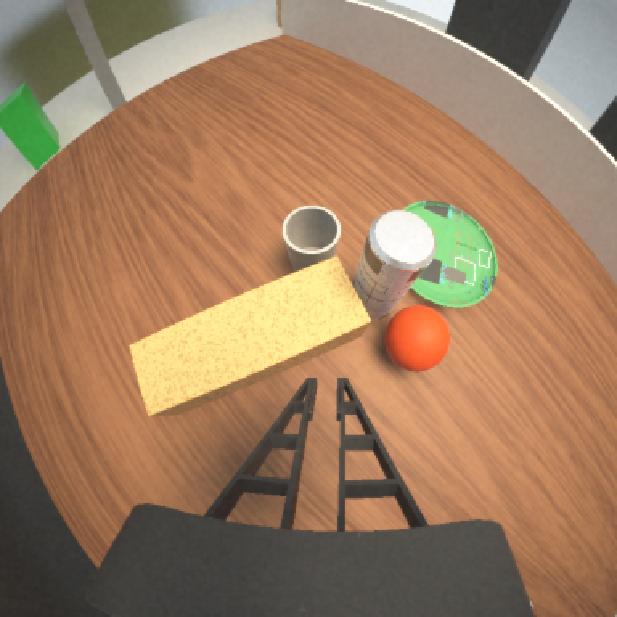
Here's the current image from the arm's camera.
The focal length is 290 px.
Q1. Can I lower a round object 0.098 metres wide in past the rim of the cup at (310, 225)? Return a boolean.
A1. False

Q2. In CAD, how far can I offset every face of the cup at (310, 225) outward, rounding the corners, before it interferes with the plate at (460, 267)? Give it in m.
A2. 0.068 metres

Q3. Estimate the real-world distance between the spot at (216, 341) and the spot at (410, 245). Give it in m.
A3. 0.179 metres

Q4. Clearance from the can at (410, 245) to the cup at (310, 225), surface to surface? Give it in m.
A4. 0.027 metres

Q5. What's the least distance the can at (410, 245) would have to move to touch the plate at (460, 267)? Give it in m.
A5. 0.014 metres

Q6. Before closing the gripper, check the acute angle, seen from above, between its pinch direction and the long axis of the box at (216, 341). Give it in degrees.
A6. 25 deg

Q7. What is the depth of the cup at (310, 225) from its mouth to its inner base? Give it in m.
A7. 0.071 metres

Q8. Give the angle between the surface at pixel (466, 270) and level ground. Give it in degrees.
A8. 0 deg

